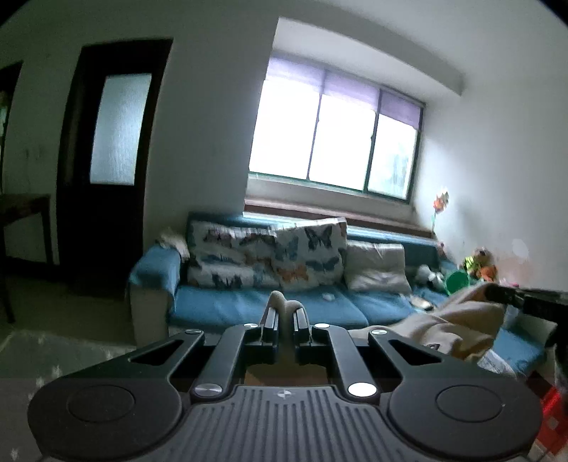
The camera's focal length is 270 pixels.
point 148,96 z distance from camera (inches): 64
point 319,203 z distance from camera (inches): 108
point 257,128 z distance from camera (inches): 99
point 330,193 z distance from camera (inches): 108
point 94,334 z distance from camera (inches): 54
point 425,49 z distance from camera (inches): 75
